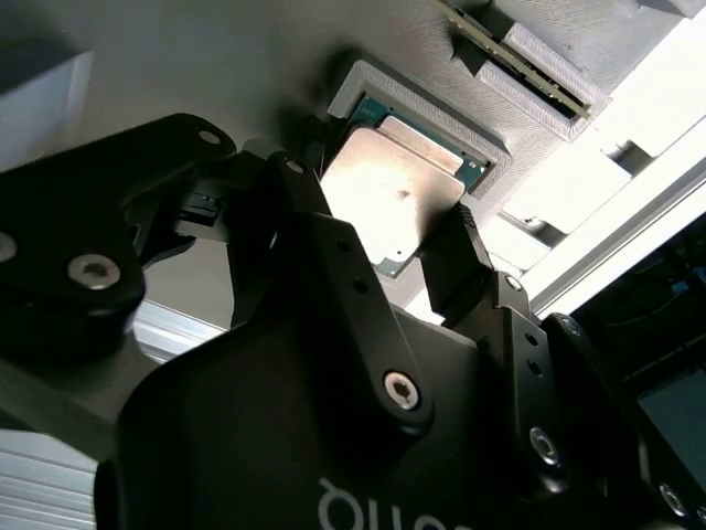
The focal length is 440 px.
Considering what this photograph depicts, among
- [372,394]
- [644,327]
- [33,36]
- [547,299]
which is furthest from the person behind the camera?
[644,327]

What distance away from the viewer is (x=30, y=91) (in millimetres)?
110

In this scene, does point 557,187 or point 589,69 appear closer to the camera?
point 589,69

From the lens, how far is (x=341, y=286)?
0.081 m

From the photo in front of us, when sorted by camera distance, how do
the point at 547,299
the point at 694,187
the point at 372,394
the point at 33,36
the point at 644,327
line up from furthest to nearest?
the point at 644,327 → the point at 547,299 → the point at 694,187 → the point at 33,36 → the point at 372,394

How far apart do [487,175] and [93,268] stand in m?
0.114

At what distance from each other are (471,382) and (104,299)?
69mm

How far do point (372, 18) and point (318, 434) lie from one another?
0.364 feet

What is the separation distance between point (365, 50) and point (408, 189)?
0.142 ft

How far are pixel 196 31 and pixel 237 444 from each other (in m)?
0.116

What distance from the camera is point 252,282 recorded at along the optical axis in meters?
0.112

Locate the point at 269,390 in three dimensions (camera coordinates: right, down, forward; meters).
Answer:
(-0.013, 0.020, 0.068)

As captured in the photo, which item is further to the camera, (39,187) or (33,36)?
(33,36)

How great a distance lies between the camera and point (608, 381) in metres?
0.102

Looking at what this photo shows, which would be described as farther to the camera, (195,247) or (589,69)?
(195,247)

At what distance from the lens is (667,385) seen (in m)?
1.042

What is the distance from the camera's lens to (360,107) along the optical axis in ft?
0.413

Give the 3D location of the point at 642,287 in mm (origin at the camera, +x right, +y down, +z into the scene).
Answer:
(864, 72, 1282)

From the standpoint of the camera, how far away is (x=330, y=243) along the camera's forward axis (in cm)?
9.1

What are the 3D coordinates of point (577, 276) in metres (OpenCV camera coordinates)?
(0.099, 0.006, 0.190)

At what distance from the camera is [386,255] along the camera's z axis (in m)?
0.157

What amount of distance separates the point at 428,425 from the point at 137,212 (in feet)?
0.218

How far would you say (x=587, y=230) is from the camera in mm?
176
